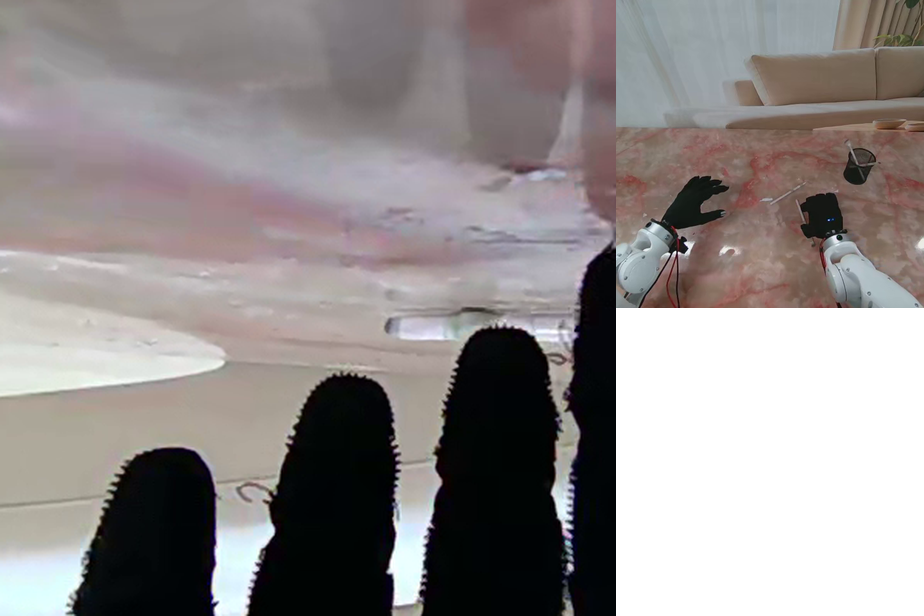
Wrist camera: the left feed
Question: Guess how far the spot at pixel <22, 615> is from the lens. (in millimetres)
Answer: approximately 472 millimetres

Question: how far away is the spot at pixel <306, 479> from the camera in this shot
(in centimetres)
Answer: approximately 13.8 centimetres

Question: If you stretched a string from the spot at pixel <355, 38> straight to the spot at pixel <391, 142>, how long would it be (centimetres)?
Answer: approximately 3.0 centimetres

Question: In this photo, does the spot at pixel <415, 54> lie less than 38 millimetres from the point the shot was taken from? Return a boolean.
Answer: false

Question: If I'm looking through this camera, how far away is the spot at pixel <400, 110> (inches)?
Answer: approximately 3.8 inches

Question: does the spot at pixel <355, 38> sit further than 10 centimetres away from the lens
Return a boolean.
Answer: false

